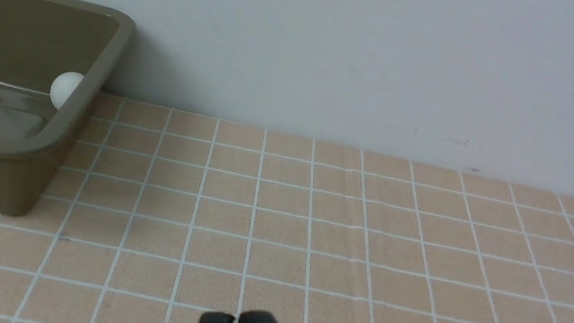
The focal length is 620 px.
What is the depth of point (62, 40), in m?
0.567
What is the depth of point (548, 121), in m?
0.560
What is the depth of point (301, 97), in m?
0.589
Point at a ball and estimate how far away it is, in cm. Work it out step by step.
Position in the image: (60, 84)
Edge pixels: (51, 101), (74, 72)
Size in pixels = sqrt((74 - 51)^2 + (101 - 72)^2) = 37 px
Real size: about 3.3 cm
Depth = focal length * real size / size in pixels = 620 * 3.3 / 37 = 55.3 cm
